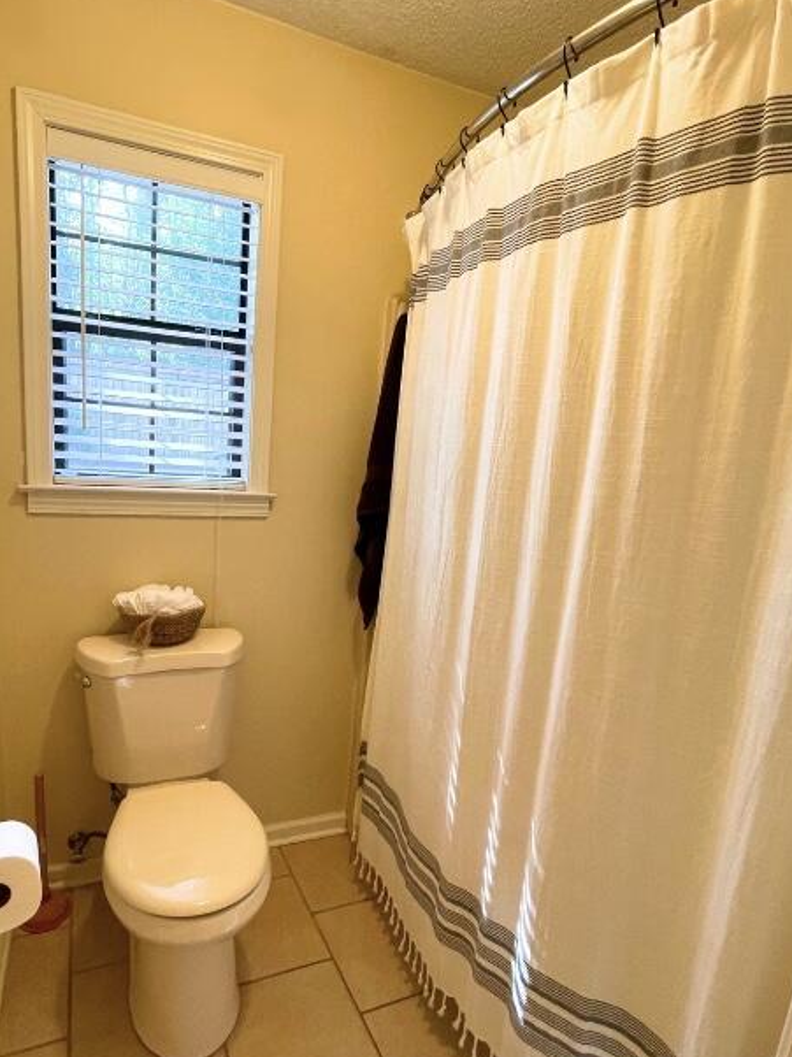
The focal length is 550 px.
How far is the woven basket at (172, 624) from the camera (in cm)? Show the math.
Edge pixels: (130, 633), (203, 620)
Physical size ≈ 20.5 cm
Apparent size = sqrt((203 - 130)^2 + (633 - 620)^2) = 74 px
Depth = focal length * physical size / apparent size = 550 * 20.5 / 74 = 152.4 cm
